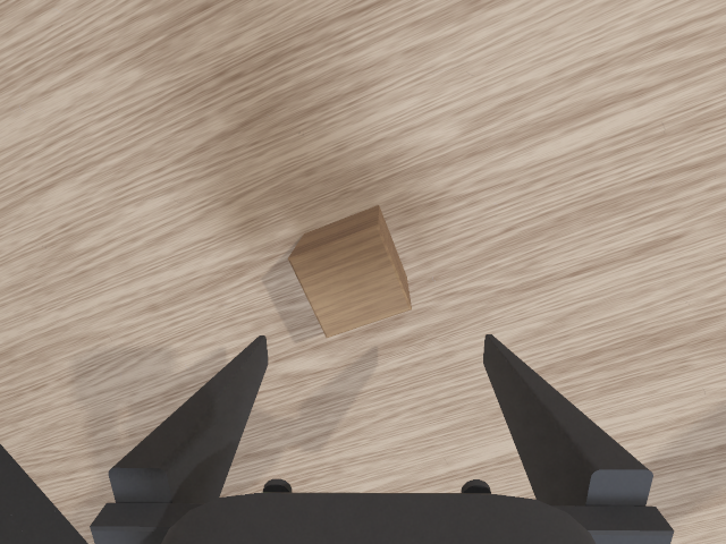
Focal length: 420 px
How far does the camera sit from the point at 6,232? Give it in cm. 21.7 cm
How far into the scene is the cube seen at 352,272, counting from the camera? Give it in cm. 17.3 cm
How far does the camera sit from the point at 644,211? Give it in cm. 19.9 cm
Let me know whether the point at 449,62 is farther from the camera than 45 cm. no
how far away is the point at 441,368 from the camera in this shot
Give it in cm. 23.5 cm
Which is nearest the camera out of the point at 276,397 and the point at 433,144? the point at 433,144
